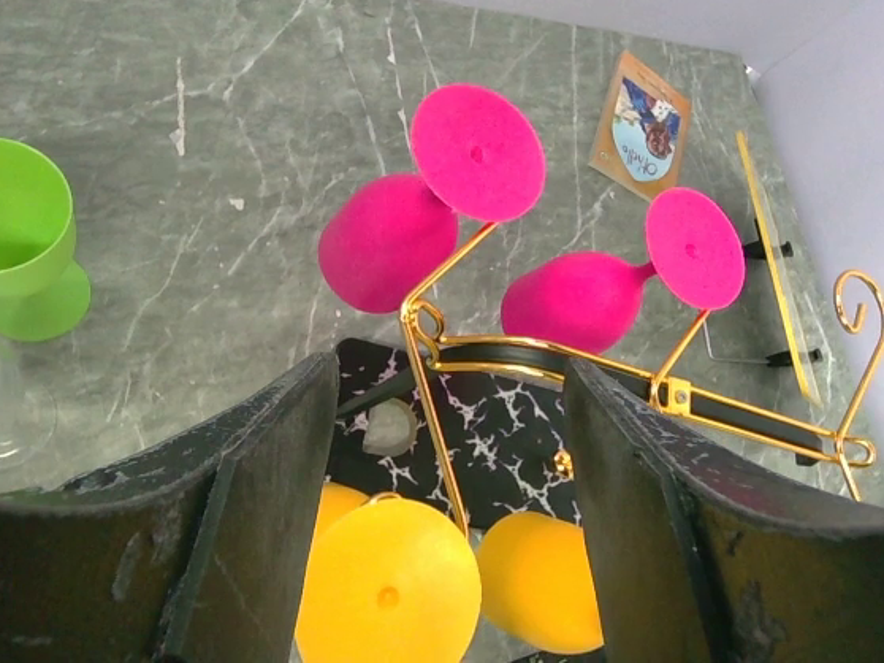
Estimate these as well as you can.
do i go right to grab the green cup? nope
How far must the end effector move forward until its tips are level with the gold rack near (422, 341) in centimetres? 8.7 cm
Say whether the arm needs to shift left or right to align with the gold rack. left
After going 10 cm forward, am I still short of the green cup? yep
